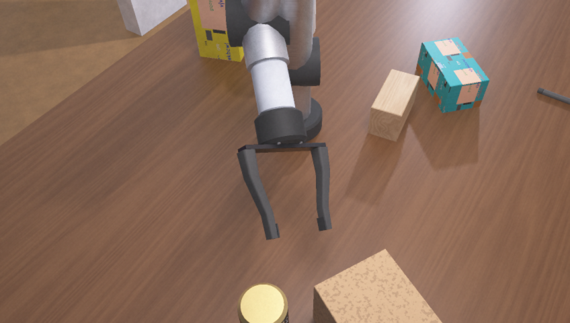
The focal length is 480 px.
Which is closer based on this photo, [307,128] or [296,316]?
[296,316]

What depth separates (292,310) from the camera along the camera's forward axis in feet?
2.084

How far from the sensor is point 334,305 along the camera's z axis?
21.42 inches

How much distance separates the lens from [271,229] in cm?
56.3

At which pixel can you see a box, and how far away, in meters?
(452, 75), 0.833 meters

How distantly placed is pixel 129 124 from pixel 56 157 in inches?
5.25

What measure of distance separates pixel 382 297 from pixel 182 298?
27.1cm

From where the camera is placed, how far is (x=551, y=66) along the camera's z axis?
93.5 cm

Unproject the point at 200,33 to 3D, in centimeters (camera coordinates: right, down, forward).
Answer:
(-16.5, -24.9, 94.5)

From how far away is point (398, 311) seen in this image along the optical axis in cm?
53.7

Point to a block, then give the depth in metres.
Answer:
[392,105], 0.790 metres

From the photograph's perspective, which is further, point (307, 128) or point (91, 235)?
point (307, 128)

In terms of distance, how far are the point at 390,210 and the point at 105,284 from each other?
424 millimetres

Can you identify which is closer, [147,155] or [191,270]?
[191,270]

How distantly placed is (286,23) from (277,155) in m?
0.257

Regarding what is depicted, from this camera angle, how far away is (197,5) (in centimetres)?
89.6

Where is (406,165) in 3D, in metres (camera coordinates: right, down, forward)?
(0.198, 0.006, 0.788)

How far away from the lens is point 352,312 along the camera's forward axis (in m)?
0.538

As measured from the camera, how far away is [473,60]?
33.70 inches
